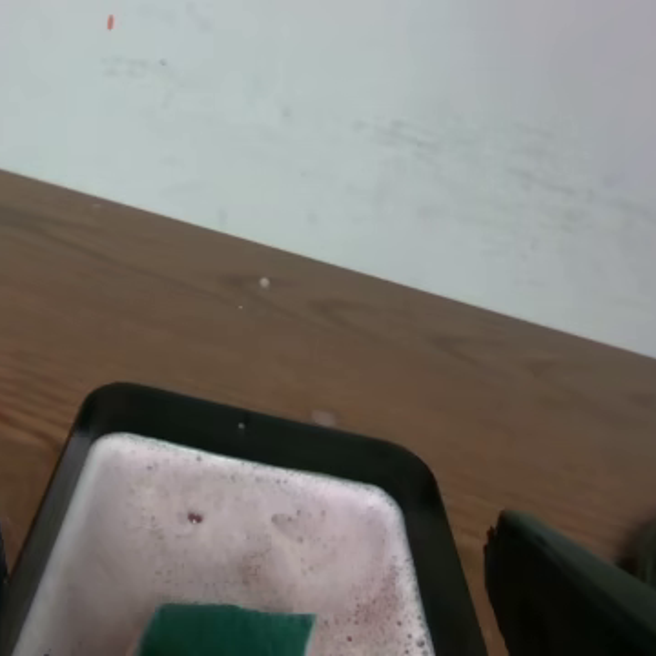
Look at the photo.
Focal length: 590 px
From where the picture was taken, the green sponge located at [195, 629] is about 21.8 centimeters away.
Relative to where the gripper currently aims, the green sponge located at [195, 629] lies 1.8 centimeters left and 12.4 centimeters down.
